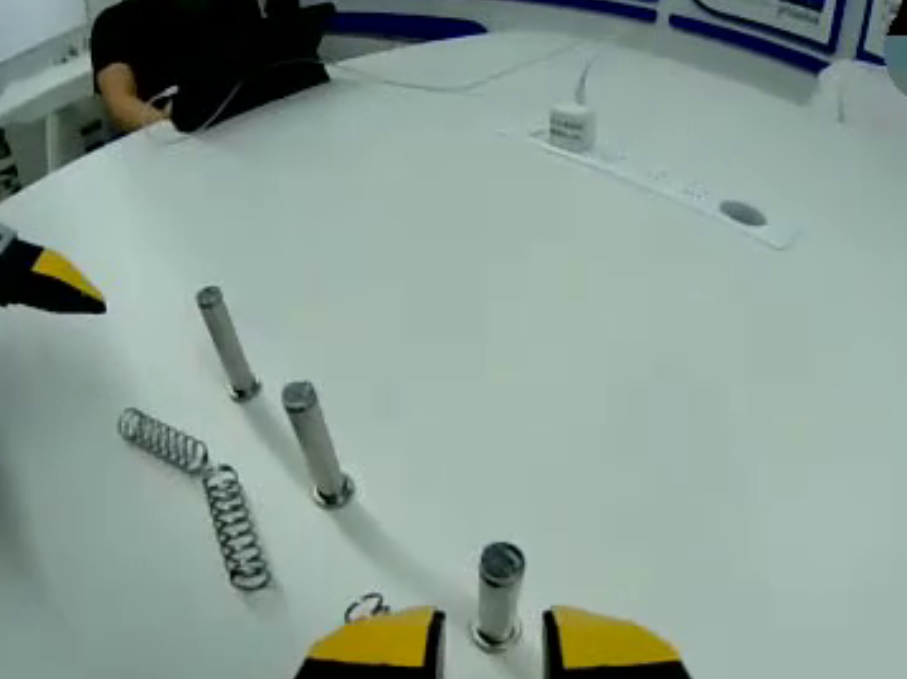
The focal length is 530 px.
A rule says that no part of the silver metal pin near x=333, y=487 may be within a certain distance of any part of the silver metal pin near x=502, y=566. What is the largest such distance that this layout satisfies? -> roughly 7 cm
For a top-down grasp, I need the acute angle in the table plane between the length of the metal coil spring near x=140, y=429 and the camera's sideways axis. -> roughly 21 deg
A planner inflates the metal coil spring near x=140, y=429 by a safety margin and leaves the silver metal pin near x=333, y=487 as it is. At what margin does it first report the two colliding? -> roughly 5 cm
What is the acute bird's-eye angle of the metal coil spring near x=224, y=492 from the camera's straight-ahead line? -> roughly 27 deg
